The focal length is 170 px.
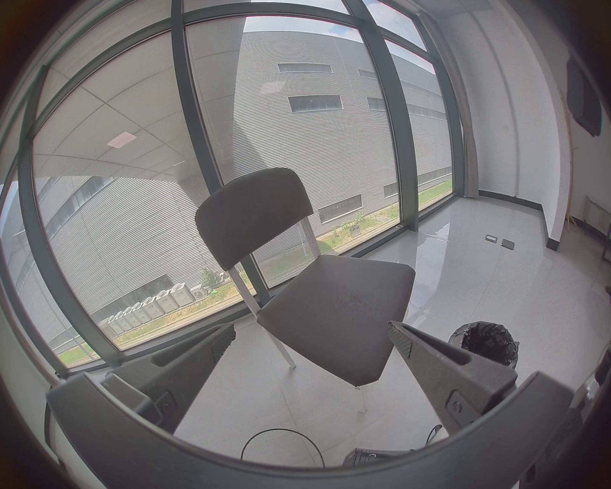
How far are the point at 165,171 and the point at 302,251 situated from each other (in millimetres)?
968

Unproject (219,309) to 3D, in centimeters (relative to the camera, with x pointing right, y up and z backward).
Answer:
(-59.6, -44.3, -102.4)

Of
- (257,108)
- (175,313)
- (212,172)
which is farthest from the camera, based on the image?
(175,313)

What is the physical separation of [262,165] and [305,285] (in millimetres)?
747

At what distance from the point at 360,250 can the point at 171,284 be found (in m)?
1.37

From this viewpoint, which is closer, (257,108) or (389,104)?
(257,108)

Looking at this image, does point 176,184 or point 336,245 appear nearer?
point 176,184

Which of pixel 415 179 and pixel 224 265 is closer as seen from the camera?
pixel 224 265

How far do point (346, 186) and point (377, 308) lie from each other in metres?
1.01

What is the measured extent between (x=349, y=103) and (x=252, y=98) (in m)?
0.71

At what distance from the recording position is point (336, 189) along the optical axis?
1145 mm

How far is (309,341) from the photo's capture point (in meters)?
0.33

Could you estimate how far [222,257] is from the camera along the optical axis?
1.246ft

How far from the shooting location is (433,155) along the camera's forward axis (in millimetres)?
1481

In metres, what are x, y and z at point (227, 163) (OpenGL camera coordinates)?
(-0.427, 0.450, -0.798)

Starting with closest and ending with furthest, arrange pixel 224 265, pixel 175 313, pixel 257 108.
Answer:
1. pixel 224 265
2. pixel 257 108
3. pixel 175 313

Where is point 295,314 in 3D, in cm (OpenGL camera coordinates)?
(-2.5, -18.2, -41.6)

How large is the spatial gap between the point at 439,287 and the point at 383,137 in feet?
4.09

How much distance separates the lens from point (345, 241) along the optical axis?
1.31 m

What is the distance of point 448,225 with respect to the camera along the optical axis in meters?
1.34

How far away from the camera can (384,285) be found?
419mm

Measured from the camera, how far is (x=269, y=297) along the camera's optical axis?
3.220 feet

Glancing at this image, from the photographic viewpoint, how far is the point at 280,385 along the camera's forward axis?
594mm
